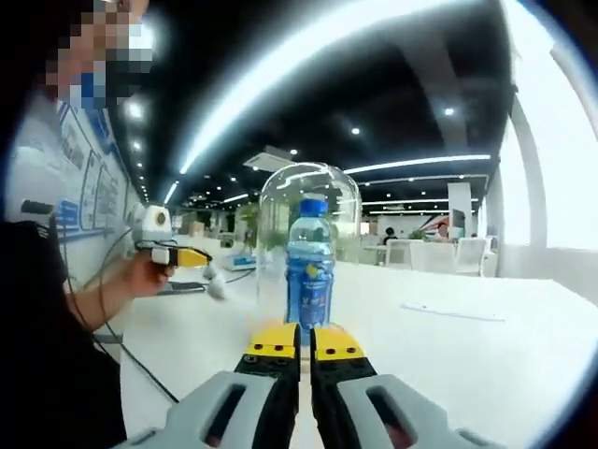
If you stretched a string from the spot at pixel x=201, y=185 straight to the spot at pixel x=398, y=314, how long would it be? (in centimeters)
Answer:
Close to 545.5 centimeters.
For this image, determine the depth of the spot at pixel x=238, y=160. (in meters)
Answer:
Around 4.149 meters.
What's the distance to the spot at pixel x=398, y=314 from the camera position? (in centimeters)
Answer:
About 39.3 centimeters from the camera.
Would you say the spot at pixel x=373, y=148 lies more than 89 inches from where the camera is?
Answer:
yep
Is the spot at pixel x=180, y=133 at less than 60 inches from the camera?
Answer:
nope
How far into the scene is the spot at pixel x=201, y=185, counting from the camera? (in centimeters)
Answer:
The spot at pixel x=201, y=185 sits about 469.9 centimeters away.
